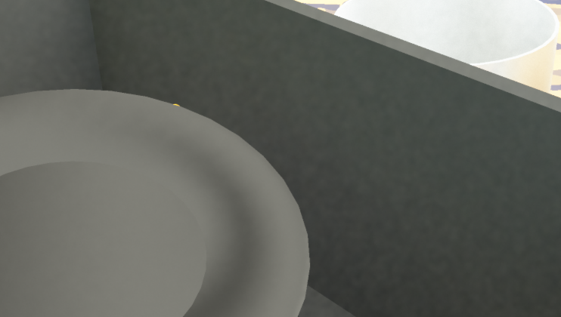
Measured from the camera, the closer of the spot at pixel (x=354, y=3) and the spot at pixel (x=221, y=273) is the spot at pixel (x=221, y=273).
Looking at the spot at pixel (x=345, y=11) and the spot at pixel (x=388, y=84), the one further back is the spot at pixel (x=345, y=11).
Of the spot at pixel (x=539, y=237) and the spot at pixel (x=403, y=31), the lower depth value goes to the spot at pixel (x=539, y=237).
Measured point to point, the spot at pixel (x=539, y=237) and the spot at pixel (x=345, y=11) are 43.2 centimeters apart.
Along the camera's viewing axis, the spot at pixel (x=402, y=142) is 57.3 centimeters out.
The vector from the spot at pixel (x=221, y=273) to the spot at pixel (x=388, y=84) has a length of 15.9 centimeters.
